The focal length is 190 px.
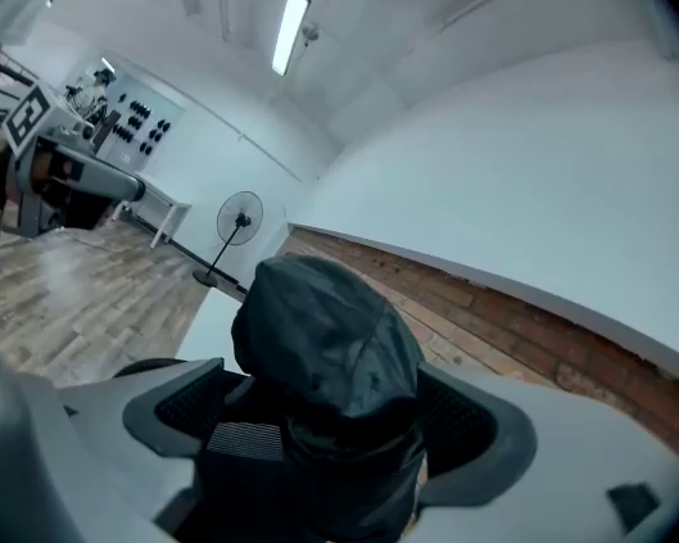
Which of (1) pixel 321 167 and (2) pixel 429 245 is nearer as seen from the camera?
(2) pixel 429 245

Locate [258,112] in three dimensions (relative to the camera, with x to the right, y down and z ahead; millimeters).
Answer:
(-1191, -2467, 2291)

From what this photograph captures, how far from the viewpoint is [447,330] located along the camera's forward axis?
22.83 inches

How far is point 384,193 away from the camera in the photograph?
1.128 m

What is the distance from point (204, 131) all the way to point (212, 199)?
1085 millimetres

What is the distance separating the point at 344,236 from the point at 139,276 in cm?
204.6

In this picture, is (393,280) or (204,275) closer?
(393,280)

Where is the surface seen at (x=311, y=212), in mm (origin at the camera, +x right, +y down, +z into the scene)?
(-319, -682, 2146)

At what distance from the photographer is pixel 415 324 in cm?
68.0

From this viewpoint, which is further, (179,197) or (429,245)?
(179,197)

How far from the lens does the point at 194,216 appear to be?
2399 mm

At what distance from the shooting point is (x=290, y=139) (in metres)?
2.616

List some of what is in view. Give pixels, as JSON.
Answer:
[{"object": "jacket", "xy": [329, 334]}]

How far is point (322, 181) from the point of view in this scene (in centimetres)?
263.4

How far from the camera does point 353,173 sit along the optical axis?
178.1 centimetres

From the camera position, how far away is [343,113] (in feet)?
7.317

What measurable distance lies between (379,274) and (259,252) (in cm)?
253.7

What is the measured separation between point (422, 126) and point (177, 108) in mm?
3420
